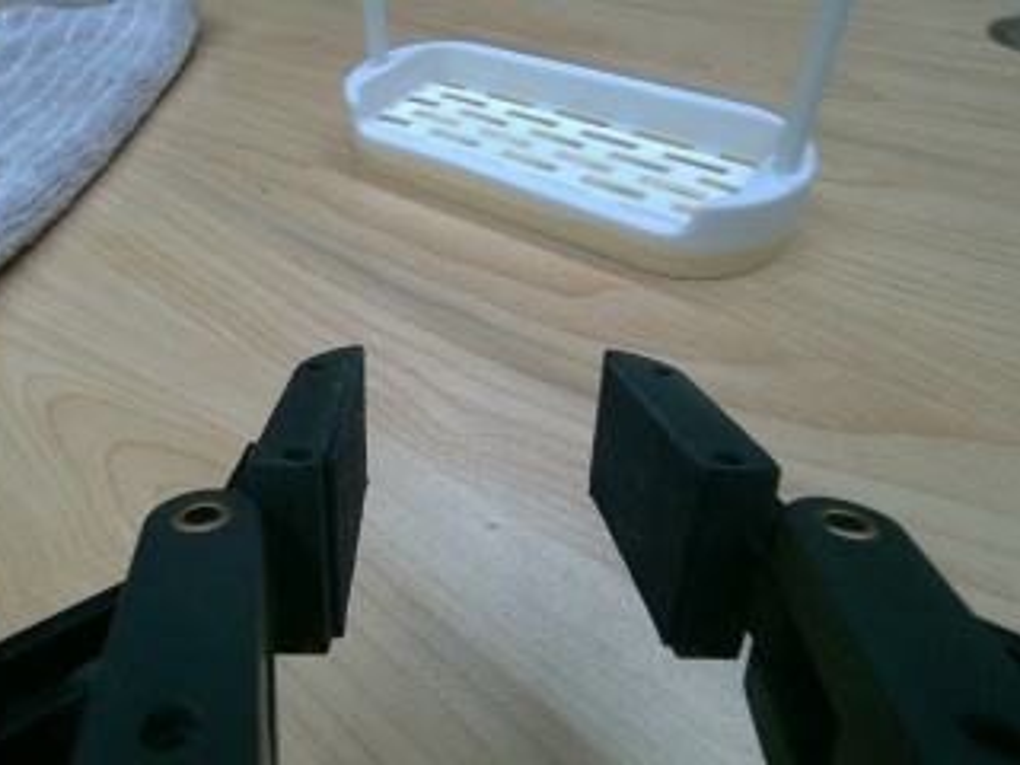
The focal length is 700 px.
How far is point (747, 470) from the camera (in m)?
0.072
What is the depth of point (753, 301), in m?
0.198
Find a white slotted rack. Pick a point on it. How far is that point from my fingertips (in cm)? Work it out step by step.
Where the fingertips would meet: pixel (480, 422), depth: about 11.2 cm
White slotted rack: pixel (581, 151), depth: about 23.9 cm
Forward = object depth - fingertip depth = 23.9 - 11.2 = 12.7 cm
Right of the fingertips: about 4.5 cm
Down from the fingertips: about -8.6 cm
Distance = sqrt(forward^2 + right^2 + down^2) = sqrt(12.7^2 + 4.5^2 + (-8.6)^2) = 16.0 cm
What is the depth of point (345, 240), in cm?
23.5
